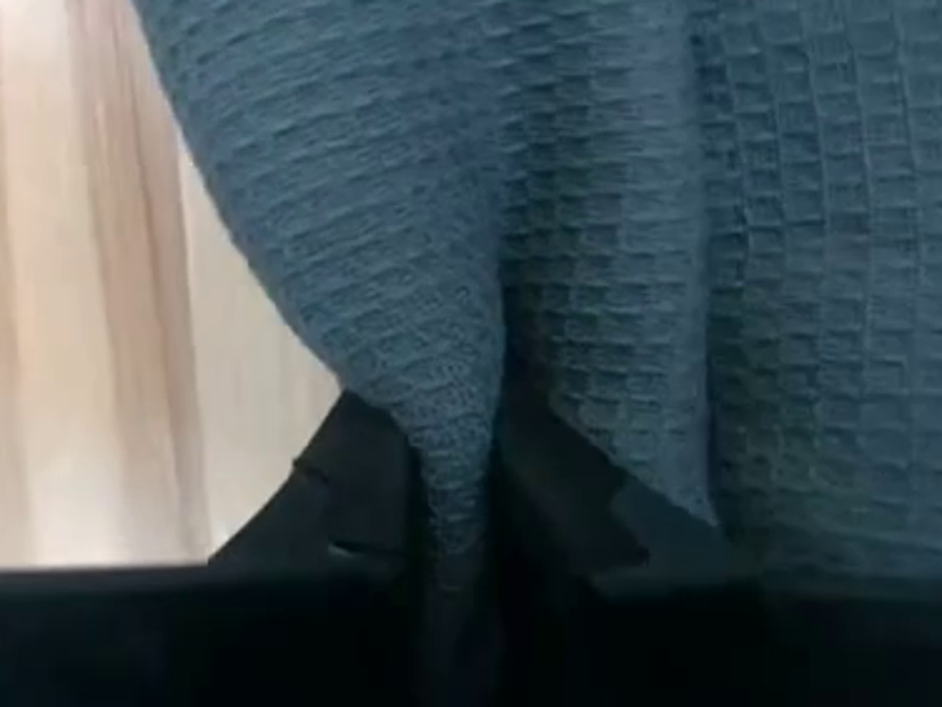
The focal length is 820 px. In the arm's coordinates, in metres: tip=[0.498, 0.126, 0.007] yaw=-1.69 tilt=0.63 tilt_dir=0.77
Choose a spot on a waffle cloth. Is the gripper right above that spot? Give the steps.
Waffle cloth: at (432, 394)
Where the gripper would land: (460, 396)
Error right in the image: about 0.009 m (measured parallel to the ground, though from here the point appears left of the landing spot)
Error up in the image: about 0.003 m
Image right, in the arm's axes = (cos(yaw), sin(yaw)) = (cos(-1.69), sin(-1.69)) = (-0.119, -0.993)
Image up, in the arm's axes = (-sin(yaw), cos(yaw)) = (0.993, -0.119)
Move = error right * image right + error up * image up = 0.009 * (-0.119, -0.993) + 0.003 * (0.993, -0.119) = (0.002, -0.009) m
Goal = tip + move = (0.498, 0.126) + (0.002, -0.009) = (0.500, 0.117) m
Distance to move = sqrt(0.002^2 + (-0.009)^2) = 0.009 m
Lined up (within 0.02 m)? 0.009 < 0.02, so yes
